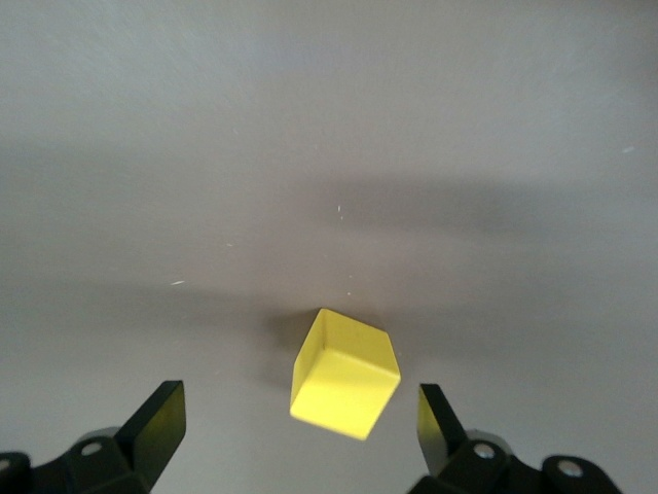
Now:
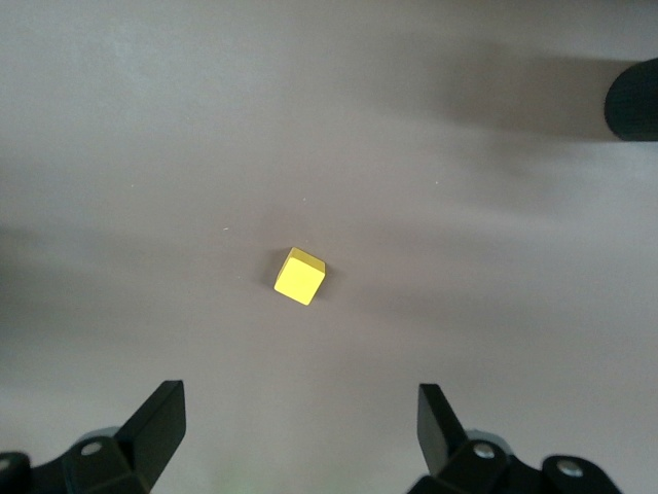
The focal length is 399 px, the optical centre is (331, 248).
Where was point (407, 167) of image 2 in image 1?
[564, 121]
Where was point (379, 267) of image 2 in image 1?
[498, 332]
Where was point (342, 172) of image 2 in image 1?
[421, 144]
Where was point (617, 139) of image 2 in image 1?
out of view
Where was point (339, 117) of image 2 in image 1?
[411, 14]
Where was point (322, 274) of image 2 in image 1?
[391, 377]
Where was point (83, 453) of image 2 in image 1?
on the gripper
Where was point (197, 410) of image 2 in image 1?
out of view
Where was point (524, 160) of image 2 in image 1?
out of view
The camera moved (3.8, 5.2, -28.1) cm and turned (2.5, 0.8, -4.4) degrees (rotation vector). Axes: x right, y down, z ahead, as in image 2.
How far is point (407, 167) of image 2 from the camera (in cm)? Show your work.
Match in image 1: (564, 121)
Lens distortion: small
Corrected for the turn = (564, 121) rotated by (-2.5, -0.8, 4.4) degrees = (562, 158)
Disparity in x = 562 - 407 = 155 px
Pixels from centre = 562 - 331 = 231 px
Depth = (focal length * move right - pixels from centre * move ahead) / disparity = (399 * 3.8 - 231 * (-28.1)) / 155 = (1516.2 - (-6491.1)) / 155 = 8007.3 / 155 = 51.7 cm
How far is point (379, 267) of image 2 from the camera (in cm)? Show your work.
Match in image 1: (498, 332)
Lens distortion: small
Corrected for the turn = (498, 332) rotated by (-2.5, -0.8, 4.4) degrees = (486, 362)
Disparity in x = 486 - 379 = 107 px
Pixels from centre = 486 - 331 = 155 px
Depth = (focal length * move right - pixels from centre * move ahead) / disparity = (399 * 3.8 - 155 * (-28.1)) / 107 = (1516.2 - (-4355.5)) / 107 = 5871.7 / 107 = 54.9 cm
